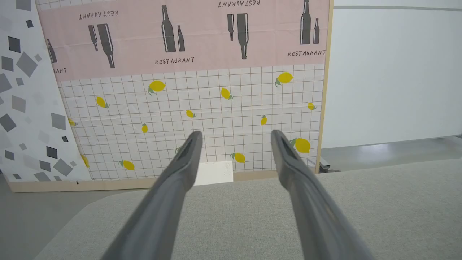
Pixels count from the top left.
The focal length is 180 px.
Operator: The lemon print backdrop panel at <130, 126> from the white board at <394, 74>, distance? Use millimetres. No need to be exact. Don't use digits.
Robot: one thousand four hundred seventy-three millimetres
